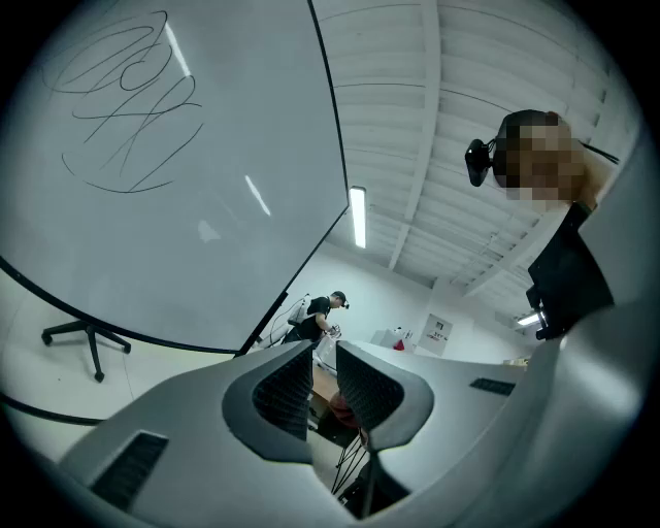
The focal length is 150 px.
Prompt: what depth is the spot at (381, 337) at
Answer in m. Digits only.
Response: 1.95

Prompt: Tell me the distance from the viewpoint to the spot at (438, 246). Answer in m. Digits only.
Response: 2.01

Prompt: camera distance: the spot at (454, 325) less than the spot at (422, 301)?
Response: yep

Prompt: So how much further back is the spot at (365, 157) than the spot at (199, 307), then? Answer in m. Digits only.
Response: 1.27

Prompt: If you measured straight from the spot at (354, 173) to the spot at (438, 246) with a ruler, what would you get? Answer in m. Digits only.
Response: 1.61

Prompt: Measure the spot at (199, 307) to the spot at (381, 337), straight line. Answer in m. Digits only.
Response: 2.18

